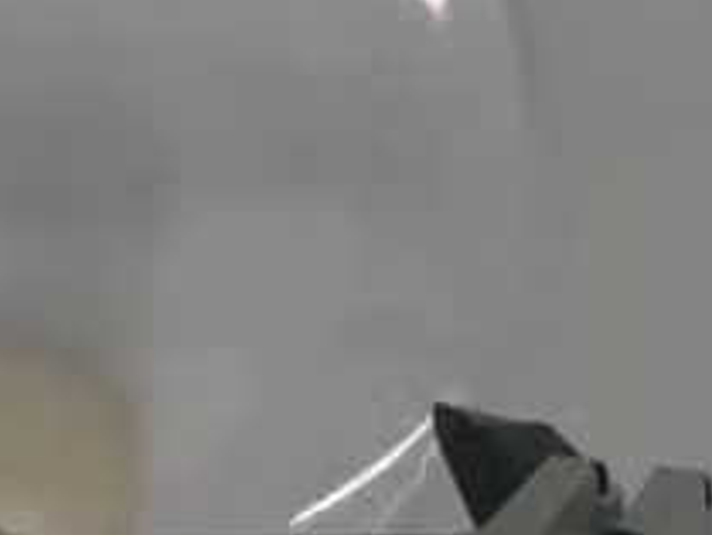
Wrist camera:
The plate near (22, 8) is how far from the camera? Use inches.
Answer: 13.0 inches
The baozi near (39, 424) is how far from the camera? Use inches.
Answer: 13.7 inches
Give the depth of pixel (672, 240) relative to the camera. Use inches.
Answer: 18.1 inches
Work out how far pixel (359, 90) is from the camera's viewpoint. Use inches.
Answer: 15.1 inches
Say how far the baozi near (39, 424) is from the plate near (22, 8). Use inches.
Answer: 5.1 inches
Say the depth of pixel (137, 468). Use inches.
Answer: 14.4 inches
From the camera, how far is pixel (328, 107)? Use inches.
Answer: 15.0 inches
